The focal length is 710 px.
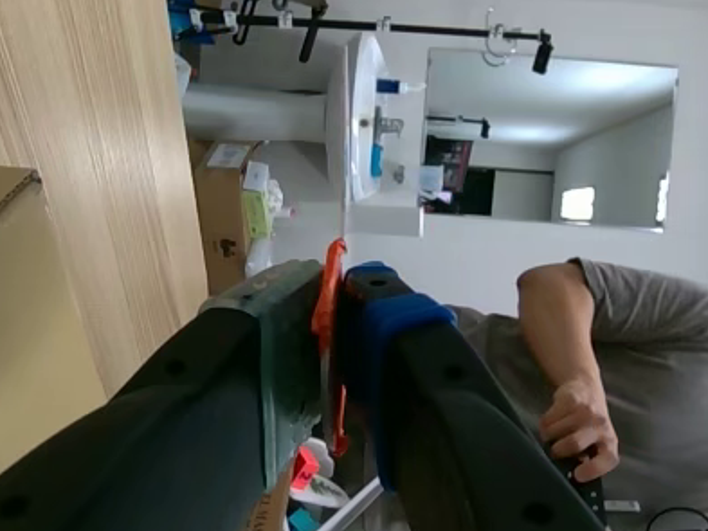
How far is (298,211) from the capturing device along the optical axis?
7.912 feet

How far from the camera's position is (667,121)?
2.478m

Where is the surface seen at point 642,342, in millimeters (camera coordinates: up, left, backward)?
(-109, -406, -965)

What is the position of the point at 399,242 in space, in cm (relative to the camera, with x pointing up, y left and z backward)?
(8.7, -16.9, -260.8)

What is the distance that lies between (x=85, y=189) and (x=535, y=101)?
7.986 feet

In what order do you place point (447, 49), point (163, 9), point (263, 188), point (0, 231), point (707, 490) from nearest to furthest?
point (0, 231), point (163, 9), point (707, 490), point (263, 188), point (447, 49)

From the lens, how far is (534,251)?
257.6 centimetres

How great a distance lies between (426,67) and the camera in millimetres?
2537

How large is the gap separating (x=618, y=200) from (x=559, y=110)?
16.28 inches

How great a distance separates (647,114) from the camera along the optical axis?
101.27 inches

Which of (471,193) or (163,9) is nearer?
(163,9)

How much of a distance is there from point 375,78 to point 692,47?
44.66 inches

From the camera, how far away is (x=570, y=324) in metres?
0.883

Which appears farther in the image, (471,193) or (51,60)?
(471,193)

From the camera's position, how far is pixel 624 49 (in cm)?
243.8

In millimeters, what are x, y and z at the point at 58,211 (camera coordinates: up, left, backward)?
(28, 154, -378)

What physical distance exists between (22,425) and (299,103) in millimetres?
2264

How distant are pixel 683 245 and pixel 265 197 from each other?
1523mm

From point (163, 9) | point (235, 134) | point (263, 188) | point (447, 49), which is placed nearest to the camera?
point (163, 9)

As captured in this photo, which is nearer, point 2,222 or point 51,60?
point 2,222

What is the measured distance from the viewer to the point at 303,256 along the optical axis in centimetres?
242.1

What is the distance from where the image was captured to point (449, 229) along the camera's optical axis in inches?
102.26

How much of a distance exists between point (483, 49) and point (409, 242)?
2.454 ft
